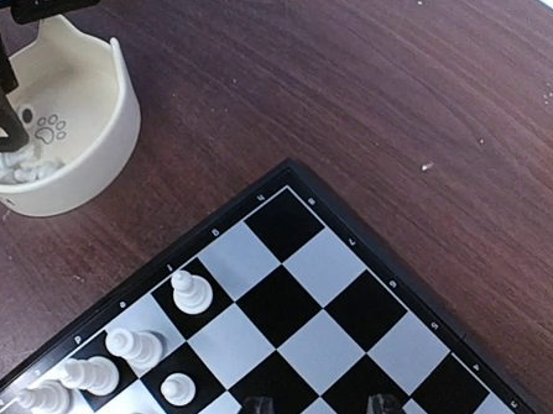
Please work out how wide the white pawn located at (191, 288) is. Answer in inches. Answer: The physical width of the white pawn located at (191, 288) comes out to 0.7 inches.
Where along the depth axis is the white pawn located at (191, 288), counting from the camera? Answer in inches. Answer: The white pawn located at (191, 288) appears at a camera distance of 7.5 inches.
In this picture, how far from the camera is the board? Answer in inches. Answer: Measured from the camera, the board is 8.0 inches away.
